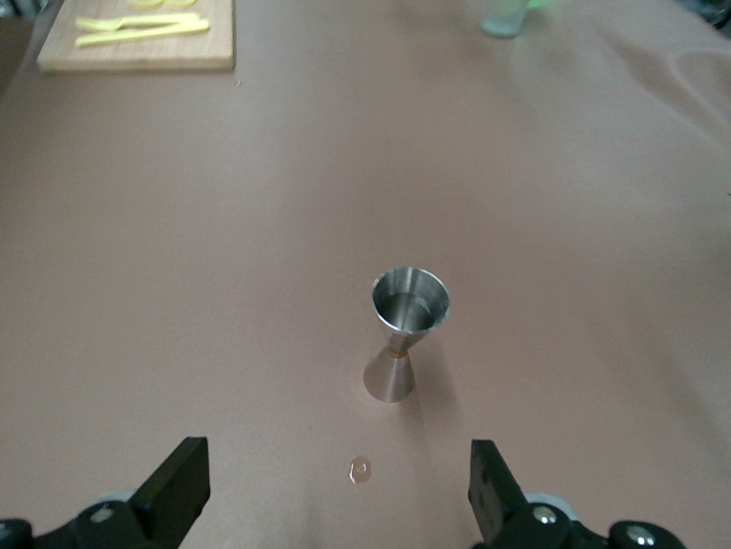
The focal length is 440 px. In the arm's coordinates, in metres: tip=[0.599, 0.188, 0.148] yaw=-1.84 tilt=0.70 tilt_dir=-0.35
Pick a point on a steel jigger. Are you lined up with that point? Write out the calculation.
Steel jigger: at (410, 332)
Spot straight below the gripper: (341, 510)
Error right in the picture ≈ 0.041 m
Error up in the picture ≈ 0.090 m
Picture right, in the arm's axes = (cos(yaw), sin(yaw)) = (cos(-1.84), sin(-1.84)) = (-0.266, -0.964)
Picture up, in the arm's axes = (-sin(yaw), cos(yaw)) = (0.964, -0.266)
Move = error right × picture right + error up × picture up = 0.041 × (-0.266, -0.964) + 0.090 × (0.964, -0.266) = (0.076, -0.063) m
New position = tip + move = (0.599, 0.188) + (0.076, -0.063) = (0.675, 0.125) m
Distance to move = √(0.076² + (-0.063)²) = 0.099 m
Lined up (within 0.02 m)? 0.099 ≥ 0.02, so no
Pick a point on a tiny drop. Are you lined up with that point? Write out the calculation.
Tiny drop: at (362, 469)
Spot straight below the gripper: (341, 510)
Error right in the picture ≈ 0.014 m
Error up in the picture ≈ 0.027 m
Picture right, in the arm's axes = (cos(yaw), sin(yaw)) = (cos(-1.84), sin(-1.84)) = (-0.266, -0.964)
Picture up, in the arm's axes = (-sin(yaw), cos(yaw)) = (0.964, -0.266)
Move = error right × picture right + error up × picture up = 0.014 × (-0.266, -0.964) + 0.027 × (0.964, -0.266) = (0.022, -0.021) m
New position = tip + move = (0.599, 0.188) + (0.022, -0.021) = (0.621, 0.167) m
Distance to move = √(0.022² + (-0.021)²) = 0.030 m
Lined up (within 0.02 m)? 0.030 ≥ 0.02, so no
